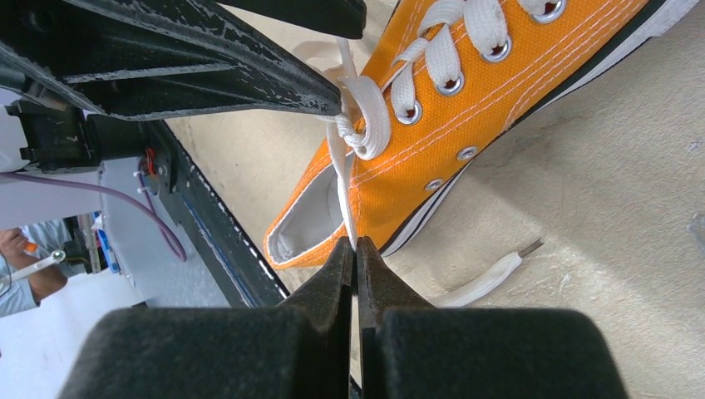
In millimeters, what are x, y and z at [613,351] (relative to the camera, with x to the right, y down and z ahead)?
(108, 62, 152)

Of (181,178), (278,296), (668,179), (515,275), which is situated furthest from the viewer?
(181,178)

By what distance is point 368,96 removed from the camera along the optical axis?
125mm

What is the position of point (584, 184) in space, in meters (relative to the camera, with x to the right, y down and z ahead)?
(0.091, -0.009, 0.145)

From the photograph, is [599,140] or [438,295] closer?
[599,140]

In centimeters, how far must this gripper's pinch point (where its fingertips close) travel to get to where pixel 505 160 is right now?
8.0

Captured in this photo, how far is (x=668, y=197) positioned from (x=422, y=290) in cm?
13.1

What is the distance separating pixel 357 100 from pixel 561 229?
4.11 inches

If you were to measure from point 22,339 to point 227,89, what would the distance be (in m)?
2.614

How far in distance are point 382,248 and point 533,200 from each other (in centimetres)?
7.2

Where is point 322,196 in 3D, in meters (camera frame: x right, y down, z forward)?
(-0.019, -0.005, 0.188)

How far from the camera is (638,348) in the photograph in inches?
5.72

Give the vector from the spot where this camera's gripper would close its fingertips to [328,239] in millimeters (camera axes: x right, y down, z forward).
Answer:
(-13, 1, 21)

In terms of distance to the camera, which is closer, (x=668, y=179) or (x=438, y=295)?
(x=668, y=179)

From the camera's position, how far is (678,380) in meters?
0.139

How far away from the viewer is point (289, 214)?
0.190m

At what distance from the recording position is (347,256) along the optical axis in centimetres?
11.7

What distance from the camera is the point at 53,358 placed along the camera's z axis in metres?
1.978

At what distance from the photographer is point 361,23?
12.5 centimetres

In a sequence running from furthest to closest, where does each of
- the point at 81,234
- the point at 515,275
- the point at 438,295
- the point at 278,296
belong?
the point at 81,234, the point at 278,296, the point at 438,295, the point at 515,275

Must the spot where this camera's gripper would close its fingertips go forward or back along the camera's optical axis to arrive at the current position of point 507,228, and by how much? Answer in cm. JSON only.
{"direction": "forward", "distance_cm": 2.4}

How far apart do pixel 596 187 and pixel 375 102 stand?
3.74 inches

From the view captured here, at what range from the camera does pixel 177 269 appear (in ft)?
1.843

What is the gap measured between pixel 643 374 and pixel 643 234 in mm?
60

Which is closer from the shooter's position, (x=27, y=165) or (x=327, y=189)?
(x=327, y=189)

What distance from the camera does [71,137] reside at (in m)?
0.423

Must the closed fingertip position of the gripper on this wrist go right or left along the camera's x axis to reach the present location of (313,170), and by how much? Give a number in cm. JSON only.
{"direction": "left", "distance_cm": 2.1}
